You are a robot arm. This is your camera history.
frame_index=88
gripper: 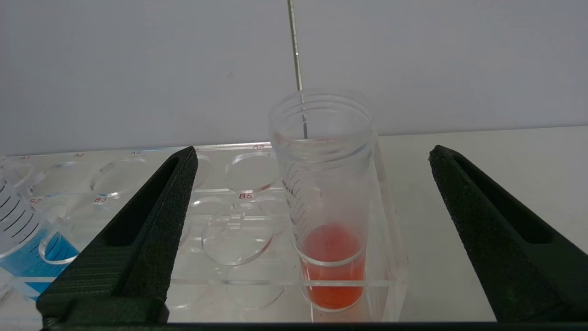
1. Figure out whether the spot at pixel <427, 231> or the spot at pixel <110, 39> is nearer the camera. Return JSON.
{"value": "spot at pixel <427, 231>"}
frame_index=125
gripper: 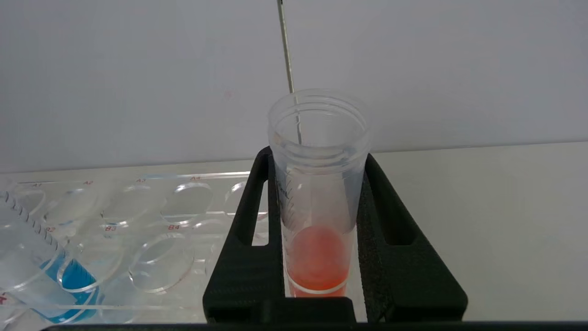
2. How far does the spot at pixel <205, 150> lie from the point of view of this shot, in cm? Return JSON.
{"value_cm": 30.7}
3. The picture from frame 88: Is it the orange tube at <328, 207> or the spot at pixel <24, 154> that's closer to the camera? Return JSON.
{"value": "orange tube at <328, 207>"}
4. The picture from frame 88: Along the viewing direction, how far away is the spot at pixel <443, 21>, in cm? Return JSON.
{"value_cm": 22.1}
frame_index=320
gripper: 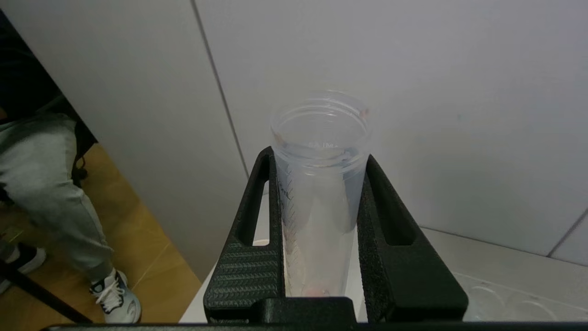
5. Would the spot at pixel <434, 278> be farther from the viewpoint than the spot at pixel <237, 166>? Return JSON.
{"value": false}
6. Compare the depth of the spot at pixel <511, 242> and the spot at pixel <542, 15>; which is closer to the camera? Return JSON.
{"value": "spot at pixel <542, 15>"}
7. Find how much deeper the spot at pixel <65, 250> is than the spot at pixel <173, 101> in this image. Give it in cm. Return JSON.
{"value_cm": 57.4}
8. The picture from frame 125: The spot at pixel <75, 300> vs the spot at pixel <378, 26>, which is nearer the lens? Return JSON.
{"value": "spot at pixel <75, 300>"}
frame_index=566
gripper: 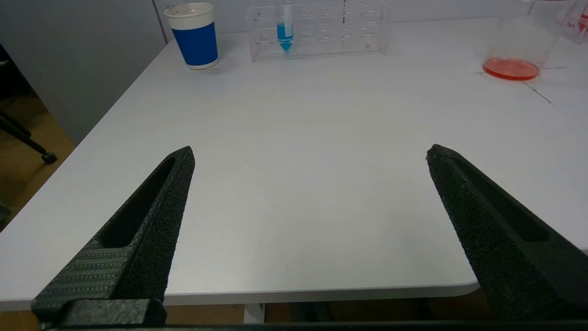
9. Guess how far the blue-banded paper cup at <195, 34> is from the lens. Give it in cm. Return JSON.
{"value_cm": 47.5}
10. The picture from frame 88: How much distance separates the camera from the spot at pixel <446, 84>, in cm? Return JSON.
{"value_cm": 25.3}
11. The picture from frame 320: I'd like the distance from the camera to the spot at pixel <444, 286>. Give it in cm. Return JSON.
{"value_cm": 6.6}
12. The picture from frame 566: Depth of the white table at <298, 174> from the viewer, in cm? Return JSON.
{"value_cm": 30.1}
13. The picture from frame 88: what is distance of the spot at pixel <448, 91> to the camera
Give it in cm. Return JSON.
{"value_cm": 25.7}
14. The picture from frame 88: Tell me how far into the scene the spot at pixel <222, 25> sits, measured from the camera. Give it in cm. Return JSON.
{"value_cm": 22.9}
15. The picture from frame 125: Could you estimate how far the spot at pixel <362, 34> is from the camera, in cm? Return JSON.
{"value_cm": 22.6}
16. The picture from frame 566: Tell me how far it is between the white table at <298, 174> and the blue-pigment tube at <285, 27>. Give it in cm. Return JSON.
{"value_cm": 32.3}
